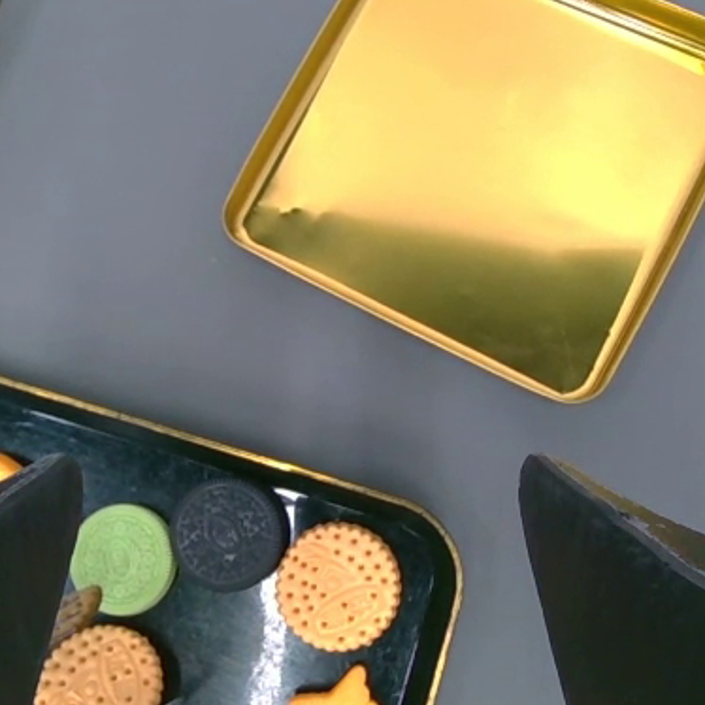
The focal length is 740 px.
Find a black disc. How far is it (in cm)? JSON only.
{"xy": [230, 534], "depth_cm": 28.8}
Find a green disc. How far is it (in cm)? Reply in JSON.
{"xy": [121, 553], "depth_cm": 29.7}
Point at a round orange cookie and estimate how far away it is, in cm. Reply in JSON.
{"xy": [340, 573], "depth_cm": 28.2}
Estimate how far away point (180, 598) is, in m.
0.299
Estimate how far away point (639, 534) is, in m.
0.101
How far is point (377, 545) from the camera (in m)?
0.282
